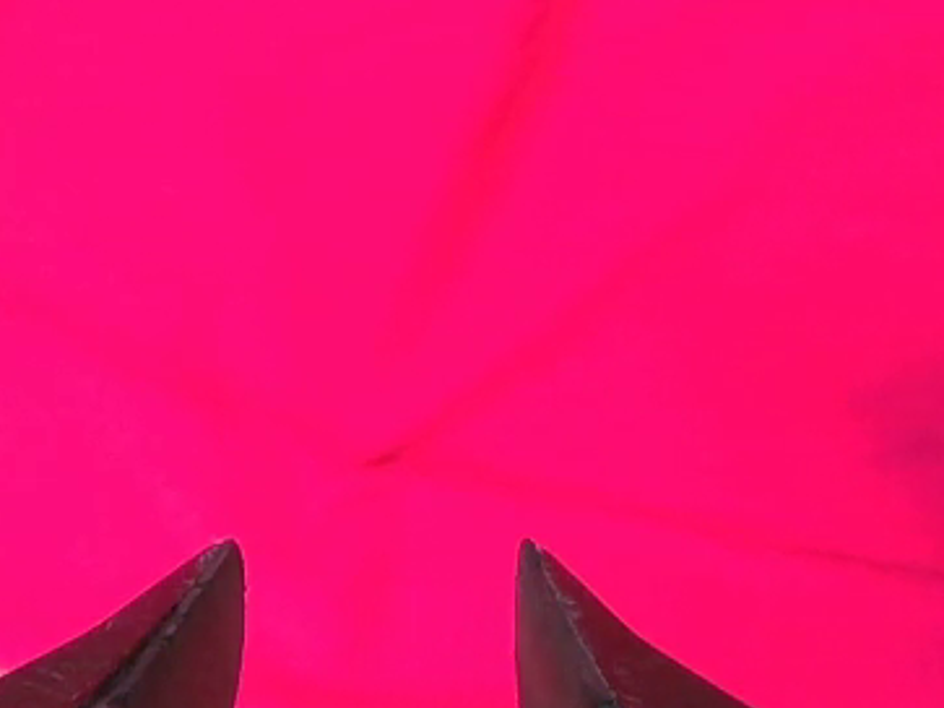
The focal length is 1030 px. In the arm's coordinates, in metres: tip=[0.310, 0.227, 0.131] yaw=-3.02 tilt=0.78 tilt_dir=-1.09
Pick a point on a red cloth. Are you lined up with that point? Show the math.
Red cloth: pixel (711, 214)
Going straight down, the gripper lands at: (547, 450)
Offset right in the image ≈ 0.037 m
Offset up in the image ≈ 0.057 m
Image right, in the arm's axes = (cos(yaw), sin(yaw)) = (cos(-3.02), sin(-3.02)) = (-0.993, -0.121)
Image up, in the arm's axes = (-sin(yaw), cos(yaw)) = (0.121, -0.993)
Move = offset right * image right + offset up * image up = 0.037 * (-0.993, -0.121) + 0.057 * (0.121, -0.993) = (-0.030, -0.061) m
New position = tip + move = (0.310, 0.227) + (-0.030, -0.061) = (0.280, 0.166) m
Length of the move = sqrt((-0.030)^2 + (-0.061)^2) = 0.068 m
Lined up (within 0.02 m)? 0.068 >= 0.02, so no
